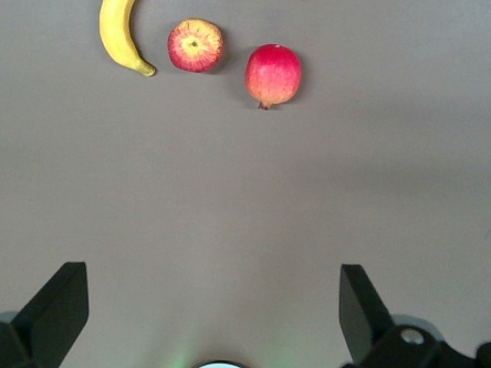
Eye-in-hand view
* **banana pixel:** (x=127, y=0)
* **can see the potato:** NO
